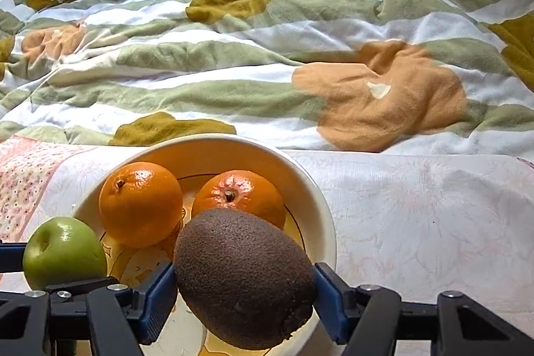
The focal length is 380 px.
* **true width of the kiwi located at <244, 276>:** 0.054m.
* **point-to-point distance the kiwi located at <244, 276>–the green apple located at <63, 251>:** 0.120m.
